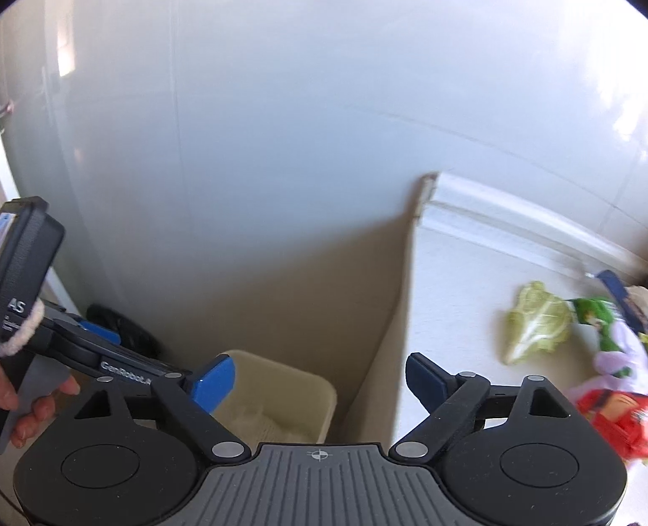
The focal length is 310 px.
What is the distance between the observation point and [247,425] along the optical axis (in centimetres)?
55.1

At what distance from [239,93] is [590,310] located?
0.446 m

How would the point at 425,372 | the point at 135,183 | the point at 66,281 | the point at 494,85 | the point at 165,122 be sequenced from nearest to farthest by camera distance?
the point at 425,372 < the point at 494,85 < the point at 165,122 < the point at 135,183 < the point at 66,281

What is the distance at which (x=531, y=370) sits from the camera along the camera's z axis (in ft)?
0.704

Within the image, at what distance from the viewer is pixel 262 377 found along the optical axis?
520 millimetres

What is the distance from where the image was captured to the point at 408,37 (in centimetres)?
24.5

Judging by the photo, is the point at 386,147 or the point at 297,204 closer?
the point at 386,147

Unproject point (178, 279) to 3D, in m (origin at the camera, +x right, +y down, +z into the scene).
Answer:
(-0.284, 0.028, 0.564)

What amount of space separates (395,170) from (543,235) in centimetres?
20.5

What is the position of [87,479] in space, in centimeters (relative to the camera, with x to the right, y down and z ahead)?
(-4.5, 3.9, 3.5)

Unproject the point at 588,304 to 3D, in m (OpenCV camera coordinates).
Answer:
(0.265, 0.035, 0.227)

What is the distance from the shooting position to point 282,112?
1.080ft

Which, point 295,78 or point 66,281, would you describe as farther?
point 66,281

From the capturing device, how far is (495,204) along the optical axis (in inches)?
12.59

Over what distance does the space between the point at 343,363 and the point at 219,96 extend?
516 mm

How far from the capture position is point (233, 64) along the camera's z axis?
298mm

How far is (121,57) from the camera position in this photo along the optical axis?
29.8 centimetres

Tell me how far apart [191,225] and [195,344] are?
0.366m

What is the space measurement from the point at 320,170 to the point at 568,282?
0.354 m

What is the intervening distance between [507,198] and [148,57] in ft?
1.598

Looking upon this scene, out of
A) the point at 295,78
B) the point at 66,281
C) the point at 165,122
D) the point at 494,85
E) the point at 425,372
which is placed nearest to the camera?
the point at 425,372

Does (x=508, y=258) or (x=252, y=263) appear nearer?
(x=508, y=258)

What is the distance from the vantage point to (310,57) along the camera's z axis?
0.281 m
